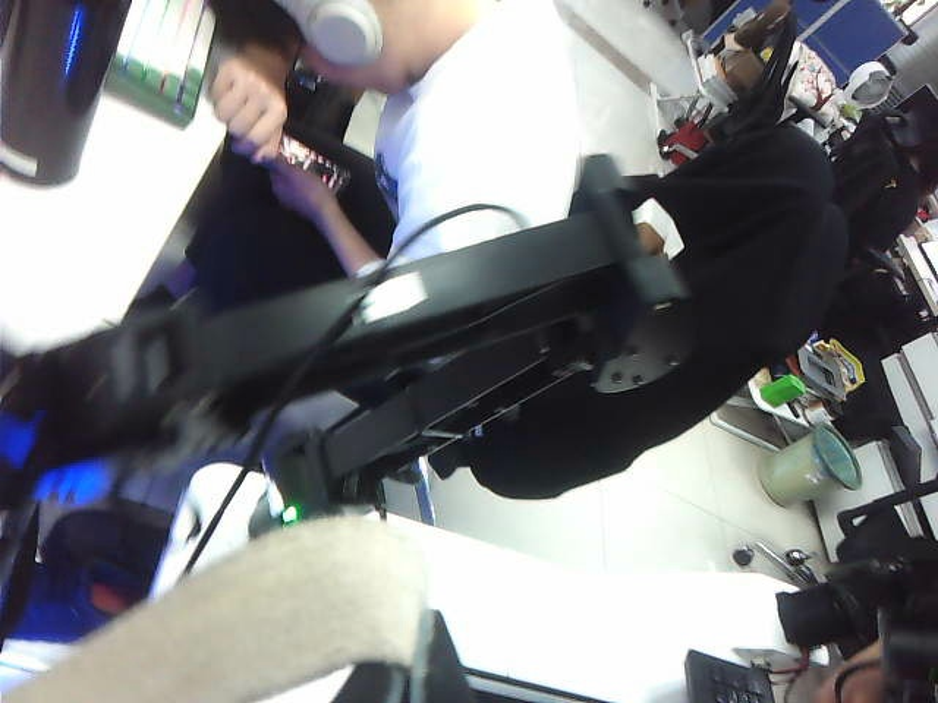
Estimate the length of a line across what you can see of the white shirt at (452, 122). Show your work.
True size ≈ 28.2 cm
Edge pixels: (378, 134), (577, 104)
Size in the image = √((577 − 378)² + (134 − 104)²) = 201 px
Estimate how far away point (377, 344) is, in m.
0.305
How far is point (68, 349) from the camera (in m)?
0.304
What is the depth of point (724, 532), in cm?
244.0
